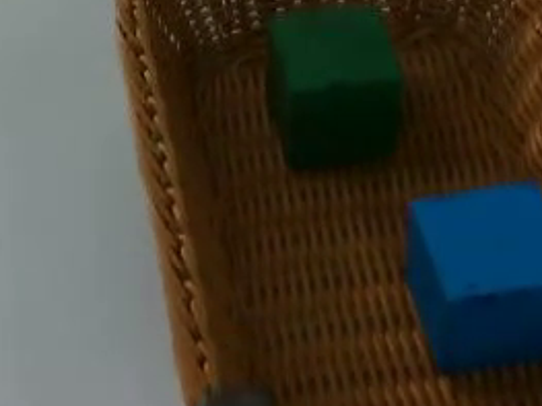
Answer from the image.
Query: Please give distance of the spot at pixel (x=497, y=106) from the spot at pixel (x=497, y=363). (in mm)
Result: 138 mm
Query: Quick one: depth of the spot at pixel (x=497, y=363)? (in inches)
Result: 19.6 in
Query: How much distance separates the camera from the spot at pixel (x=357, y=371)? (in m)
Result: 0.500 m
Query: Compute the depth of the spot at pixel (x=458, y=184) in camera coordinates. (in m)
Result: 0.562 m
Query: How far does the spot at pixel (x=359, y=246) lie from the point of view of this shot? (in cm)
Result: 53.9 cm
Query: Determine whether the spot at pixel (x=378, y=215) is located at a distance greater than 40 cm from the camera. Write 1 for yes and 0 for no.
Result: 1
